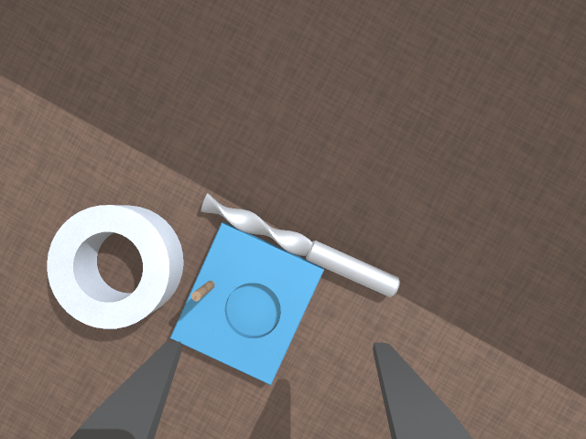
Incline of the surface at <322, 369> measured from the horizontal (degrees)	0
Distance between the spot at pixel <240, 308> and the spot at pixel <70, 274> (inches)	3.1
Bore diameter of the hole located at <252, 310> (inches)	1.0
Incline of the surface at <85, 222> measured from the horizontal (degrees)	0
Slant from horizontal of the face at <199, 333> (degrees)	0
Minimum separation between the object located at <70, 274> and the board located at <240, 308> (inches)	0.3
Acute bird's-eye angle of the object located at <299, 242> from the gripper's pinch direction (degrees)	24
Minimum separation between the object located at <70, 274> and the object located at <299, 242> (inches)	0.7
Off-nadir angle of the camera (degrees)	2
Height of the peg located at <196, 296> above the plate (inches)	0.9
